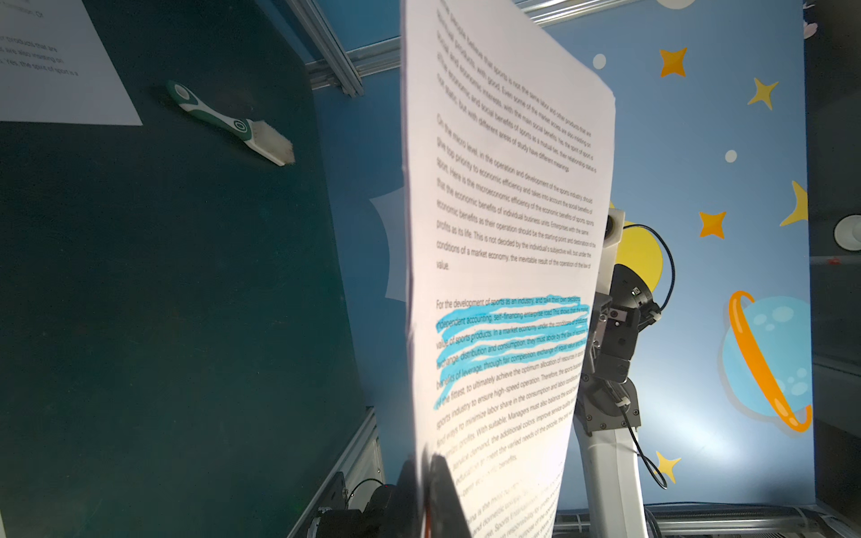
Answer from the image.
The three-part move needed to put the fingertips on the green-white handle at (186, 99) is 0.238 m to the left, 0.114 m up and 0.290 m forward.
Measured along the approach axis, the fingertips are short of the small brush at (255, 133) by 0.373 m.
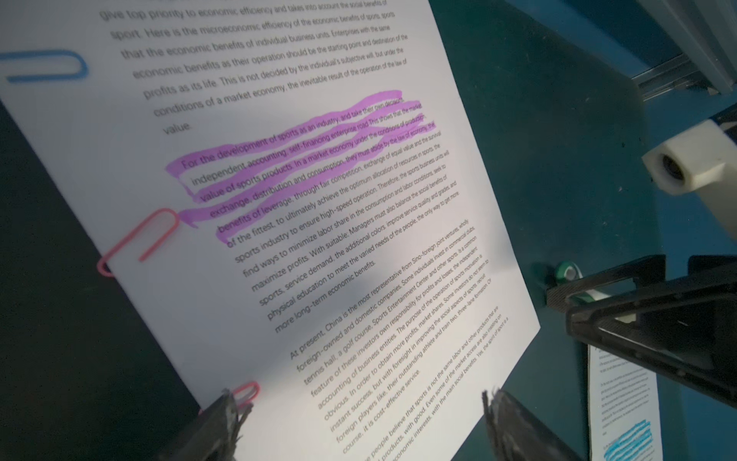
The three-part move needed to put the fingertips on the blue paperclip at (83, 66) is 0.098 m to the left, 0.101 m up and 0.046 m forward.
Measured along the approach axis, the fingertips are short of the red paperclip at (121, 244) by 0.021 m.
